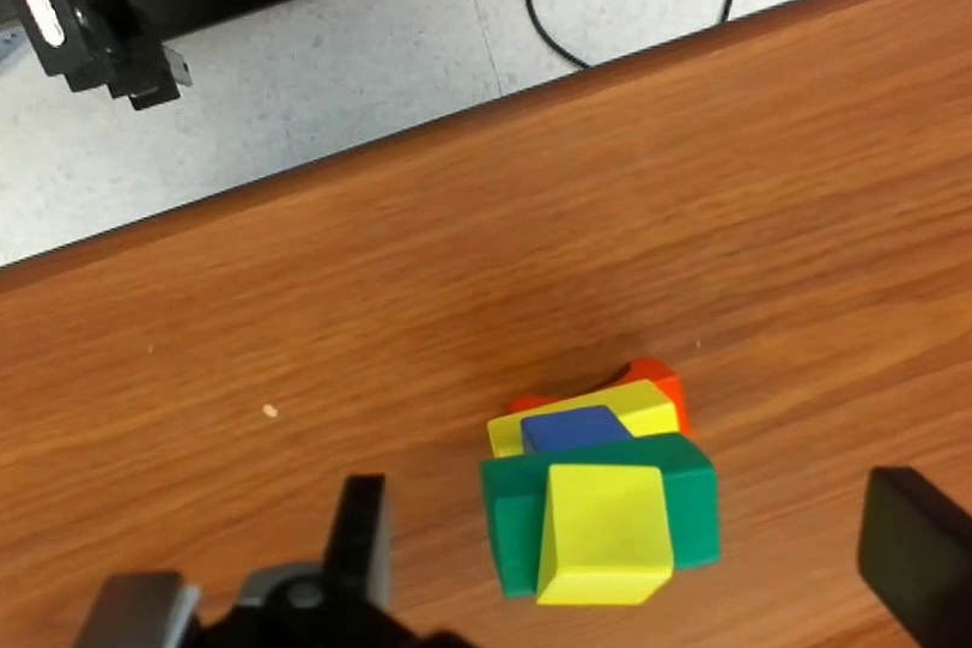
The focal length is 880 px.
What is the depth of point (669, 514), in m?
0.23
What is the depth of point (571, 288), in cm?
32.7
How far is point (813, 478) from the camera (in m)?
0.36
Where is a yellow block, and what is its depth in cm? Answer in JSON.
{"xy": [606, 540], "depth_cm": 21.8}
